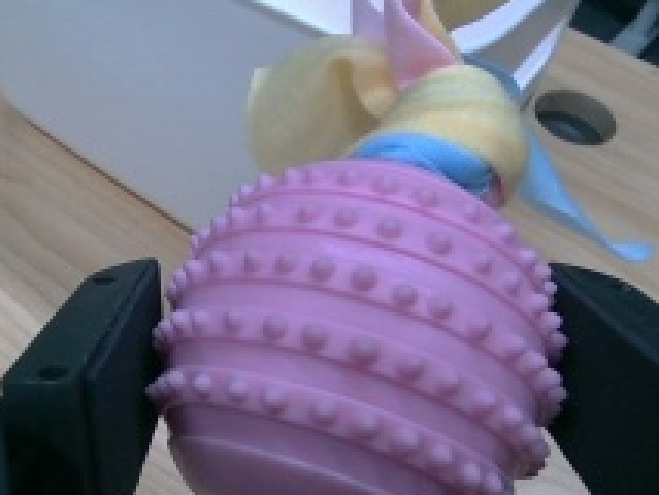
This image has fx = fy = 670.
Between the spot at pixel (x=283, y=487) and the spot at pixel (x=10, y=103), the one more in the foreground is the spot at pixel (x=283, y=487).
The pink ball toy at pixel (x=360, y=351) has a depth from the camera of 7.4cm.
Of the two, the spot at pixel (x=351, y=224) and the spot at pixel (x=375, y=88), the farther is the spot at pixel (x=375, y=88).
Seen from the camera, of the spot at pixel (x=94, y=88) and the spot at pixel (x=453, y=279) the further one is the spot at pixel (x=94, y=88).
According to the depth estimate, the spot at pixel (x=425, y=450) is 7.3cm from the camera.
